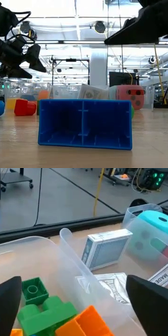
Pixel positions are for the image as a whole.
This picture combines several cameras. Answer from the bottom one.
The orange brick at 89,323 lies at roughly 16 cm from the camera.
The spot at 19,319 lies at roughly 17 cm from the camera.
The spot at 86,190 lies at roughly 331 cm from the camera.
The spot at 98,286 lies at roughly 17 cm from the camera.
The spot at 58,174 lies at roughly 374 cm from the camera.
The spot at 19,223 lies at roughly 185 cm from the camera.
